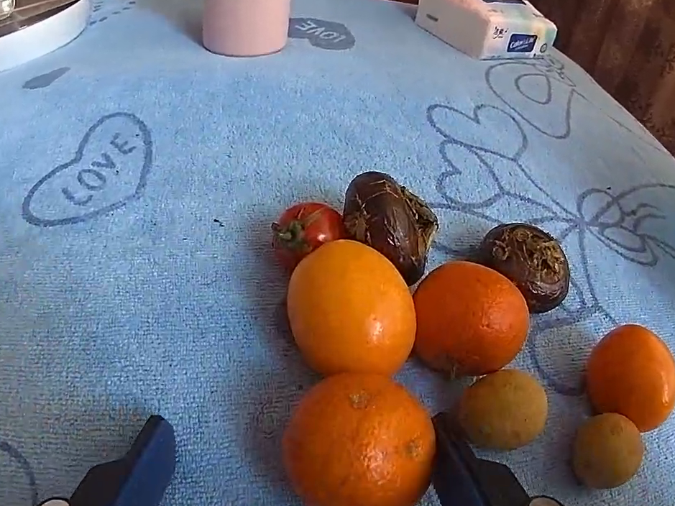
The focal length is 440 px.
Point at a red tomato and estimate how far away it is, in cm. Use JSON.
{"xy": [309, 225], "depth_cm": 14.1}
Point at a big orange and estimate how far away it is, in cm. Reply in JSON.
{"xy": [357, 439], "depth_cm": 9.1}
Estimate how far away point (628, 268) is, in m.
0.185
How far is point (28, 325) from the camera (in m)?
0.131
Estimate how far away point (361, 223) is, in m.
0.139
